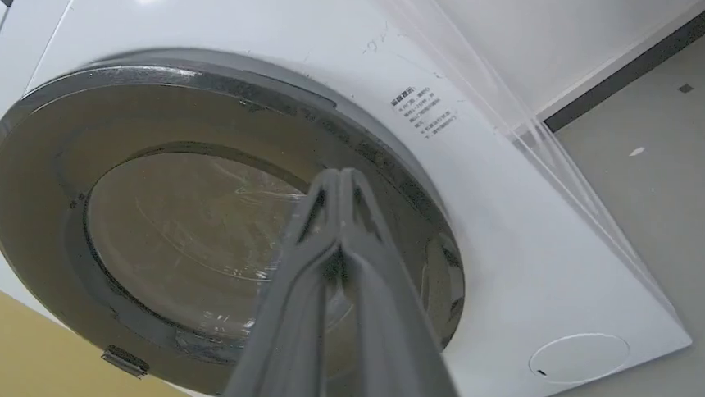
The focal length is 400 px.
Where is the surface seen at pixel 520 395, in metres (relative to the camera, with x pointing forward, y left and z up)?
(0.583, -0.227, -0.268)

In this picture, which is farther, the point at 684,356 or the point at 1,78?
the point at 684,356

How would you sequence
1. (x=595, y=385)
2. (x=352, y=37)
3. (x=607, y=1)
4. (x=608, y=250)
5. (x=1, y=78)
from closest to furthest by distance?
(x=352, y=37) < (x=1, y=78) < (x=608, y=250) < (x=595, y=385) < (x=607, y=1)

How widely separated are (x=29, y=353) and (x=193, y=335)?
0.759m

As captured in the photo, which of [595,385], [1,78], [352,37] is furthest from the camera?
[595,385]

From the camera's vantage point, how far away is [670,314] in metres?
0.467

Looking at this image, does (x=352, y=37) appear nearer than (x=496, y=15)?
Yes

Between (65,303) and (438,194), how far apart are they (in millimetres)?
457

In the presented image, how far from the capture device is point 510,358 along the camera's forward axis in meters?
0.523

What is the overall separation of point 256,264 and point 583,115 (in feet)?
2.416

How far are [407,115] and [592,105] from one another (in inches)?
27.54

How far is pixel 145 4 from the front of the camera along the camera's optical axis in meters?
0.275

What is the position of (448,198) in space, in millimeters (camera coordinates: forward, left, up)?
(366, -84, 1)

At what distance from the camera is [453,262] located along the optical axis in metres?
0.357

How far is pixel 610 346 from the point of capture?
49.8 cm

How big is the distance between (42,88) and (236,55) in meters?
0.156

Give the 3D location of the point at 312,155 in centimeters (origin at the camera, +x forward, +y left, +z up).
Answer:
(30.7, 3.1, 3.4)

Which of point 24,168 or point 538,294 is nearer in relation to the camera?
point 24,168

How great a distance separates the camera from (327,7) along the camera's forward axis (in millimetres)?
265

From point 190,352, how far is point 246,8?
452 millimetres

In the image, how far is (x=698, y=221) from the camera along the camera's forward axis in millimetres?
579

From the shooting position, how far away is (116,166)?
1.183ft

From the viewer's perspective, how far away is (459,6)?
71.8 centimetres
